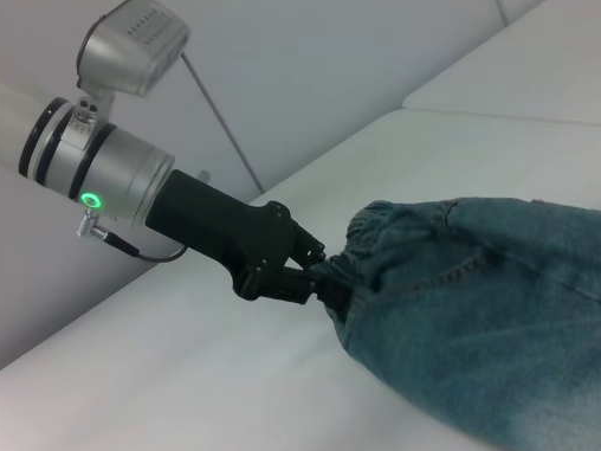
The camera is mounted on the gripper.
point (323, 346) depth from viewpoint: 51.7cm
point (337, 109) depth from viewpoint: 88.5cm
point (316, 347) depth from viewpoint: 51.9cm
point (508, 4) depth from viewpoint: 92.8cm
